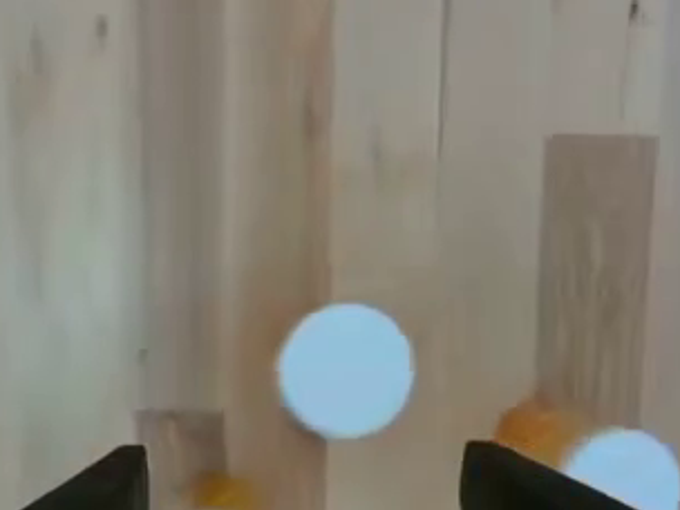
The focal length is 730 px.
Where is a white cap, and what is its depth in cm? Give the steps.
Location: (347, 354)
Edges: (278, 371), (412, 371)
Size in pixels = 412 - 278 = 134 px
Physical size ≈ 4.4 cm
Depth = focal length * physical size / size in pixels = 730 * 4.4 / 134 = 24.0 cm
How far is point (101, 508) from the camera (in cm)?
8.2
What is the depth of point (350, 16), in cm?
28.9
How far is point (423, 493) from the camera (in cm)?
30.9
